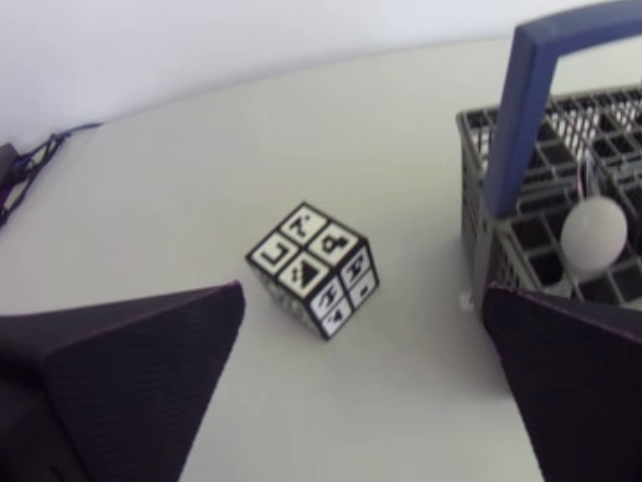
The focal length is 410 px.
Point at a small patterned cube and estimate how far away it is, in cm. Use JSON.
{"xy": [312, 262], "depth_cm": 25.1}
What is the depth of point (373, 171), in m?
0.383
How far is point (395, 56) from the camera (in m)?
0.521
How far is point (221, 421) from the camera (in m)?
0.241
